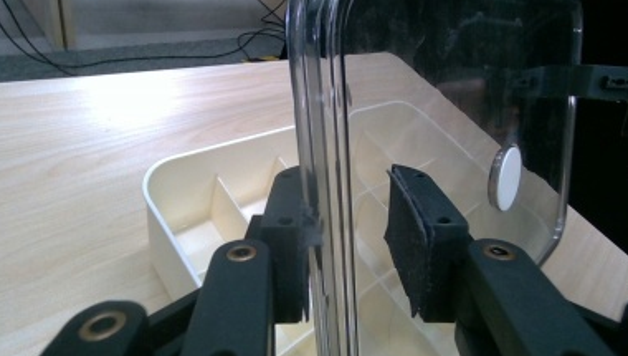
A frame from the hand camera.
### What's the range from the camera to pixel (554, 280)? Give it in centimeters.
Approx. 40.7 centimeters.

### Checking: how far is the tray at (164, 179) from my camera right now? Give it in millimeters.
Approx. 228 millimeters.

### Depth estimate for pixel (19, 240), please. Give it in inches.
Approx. 9.2 inches.

